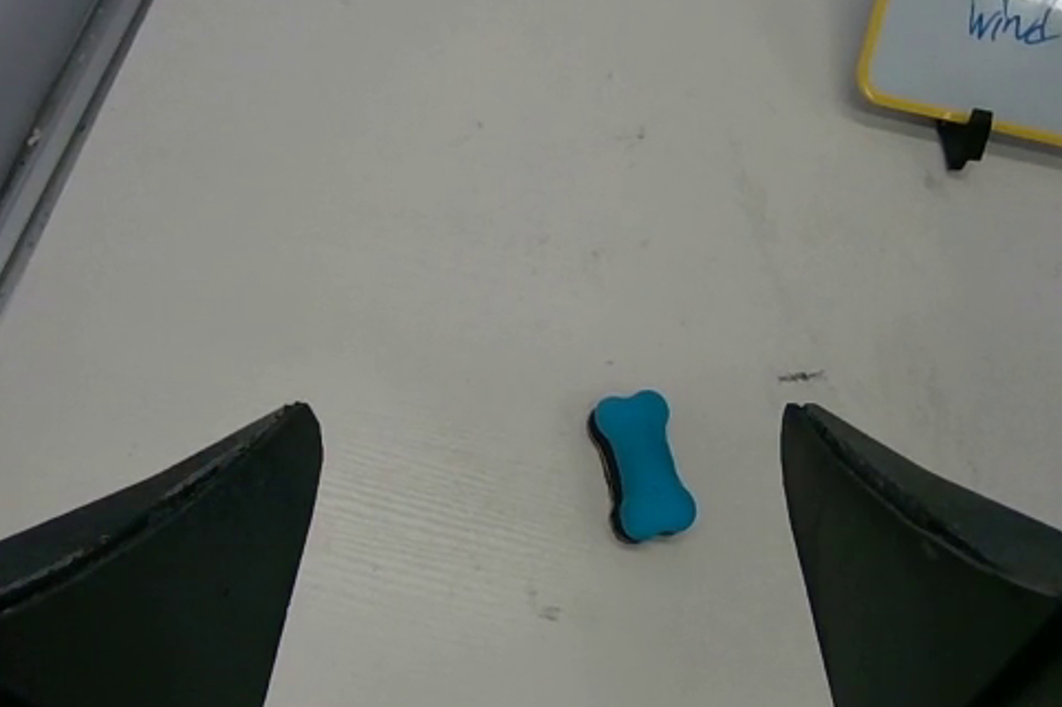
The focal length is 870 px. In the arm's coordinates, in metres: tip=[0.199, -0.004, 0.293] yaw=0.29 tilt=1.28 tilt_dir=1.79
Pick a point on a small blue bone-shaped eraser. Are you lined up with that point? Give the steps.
Small blue bone-shaped eraser: at (653, 503)
Where the gripper would land if lowered straight down: (451, 582)
Offset right in the image: about 0.093 m
Offset up in the image: about 0.038 m
Image right, in the arm's axes = (cos(yaw), sin(yaw)) = (cos(0.29), sin(0.29)) = (0.958, 0.286)
Image up, in the arm's axes = (-sin(yaw), cos(yaw)) = (-0.286, 0.958)
Move = offset right * image right + offset up * image up = 0.093 * (0.958, 0.286) + 0.038 * (-0.286, 0.958) = (0.078, 0.063) m
Goal = tip + move = (0.199, -0.004) + (0.078, 0.063) = (0.277, 0.059) m
Distance to move = sqrt(0.078^2 + 0.063^2) = 0.100 m
Lined up (within 0.02 m)? 0.100 >= 0.02, so no
